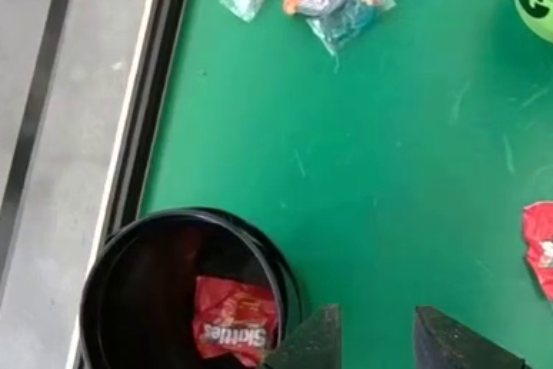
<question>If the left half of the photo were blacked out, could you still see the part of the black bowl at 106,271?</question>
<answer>no</answer>
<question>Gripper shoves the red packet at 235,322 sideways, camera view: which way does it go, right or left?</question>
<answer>left</answer>
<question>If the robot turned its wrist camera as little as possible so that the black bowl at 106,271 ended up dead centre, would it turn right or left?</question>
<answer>left</answer>
